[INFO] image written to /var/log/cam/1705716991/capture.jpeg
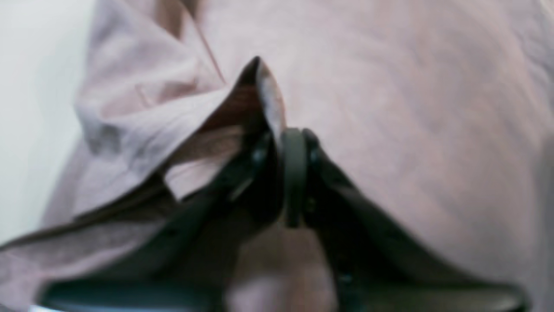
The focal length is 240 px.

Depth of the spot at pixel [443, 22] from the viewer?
214 millimetres from the camera.
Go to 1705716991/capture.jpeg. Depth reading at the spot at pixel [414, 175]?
Close to 160 millimetres.
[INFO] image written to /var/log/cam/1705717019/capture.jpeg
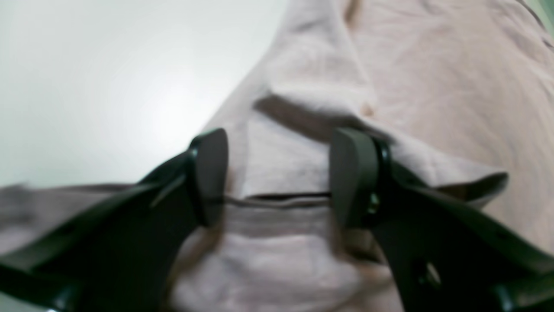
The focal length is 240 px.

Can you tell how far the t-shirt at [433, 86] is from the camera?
Estimated at 215 millimetres.
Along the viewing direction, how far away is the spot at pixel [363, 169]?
Roughly 82 millimetres from the viewpoint.
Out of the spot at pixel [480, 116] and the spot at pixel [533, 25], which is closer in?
That's the spot at pixel [480, 116].
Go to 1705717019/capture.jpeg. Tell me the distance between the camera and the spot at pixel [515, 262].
Estimated at 44 millimetres.
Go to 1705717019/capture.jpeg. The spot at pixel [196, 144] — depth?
Around 87 millimetres.
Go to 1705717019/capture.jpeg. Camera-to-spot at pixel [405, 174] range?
It's about 81 millimetres away.
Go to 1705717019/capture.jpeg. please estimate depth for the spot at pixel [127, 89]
Its depth is about 145 millimetres.
